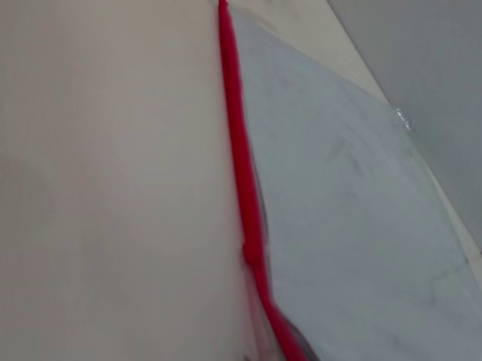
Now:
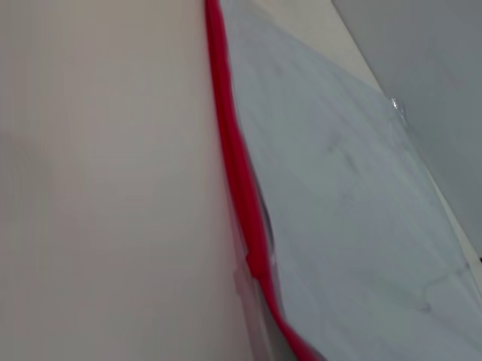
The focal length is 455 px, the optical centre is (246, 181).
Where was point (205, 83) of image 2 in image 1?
[222, 99]
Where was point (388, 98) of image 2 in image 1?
[393, 108]
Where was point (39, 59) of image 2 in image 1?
[81, 83]
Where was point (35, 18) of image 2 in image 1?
[76, 47]
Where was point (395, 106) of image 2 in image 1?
[400, 115]
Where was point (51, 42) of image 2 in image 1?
[90, 68]
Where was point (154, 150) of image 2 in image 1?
[179, 159]
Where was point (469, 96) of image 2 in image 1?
[469, 104]
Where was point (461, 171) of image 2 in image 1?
[463, 174]
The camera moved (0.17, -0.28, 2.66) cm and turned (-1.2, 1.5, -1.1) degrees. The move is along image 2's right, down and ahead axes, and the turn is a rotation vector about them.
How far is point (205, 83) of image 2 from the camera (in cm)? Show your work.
Same point in image 1: (222, 99)
Lens distortion: small
Corrected for the turn = (222, 99) rotated by (1.2, -1.5, 1.1) degrees = (212, 88)
Parallax in x = 212 − 205 = 7 px, too small to triangulate
Depth ≈ 25.8 cm
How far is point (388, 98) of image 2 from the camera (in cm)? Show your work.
Same point in image 1: (393, 108)
Lens distortion: small
Corrected for the turn = (393, 108) rotated by (1.2, -1.5, 1.1) degrees = (382, 102)
Parallax in x = 382 − 388 = -6 px, too small to triangulate
Depth ≈ 45.3 cm
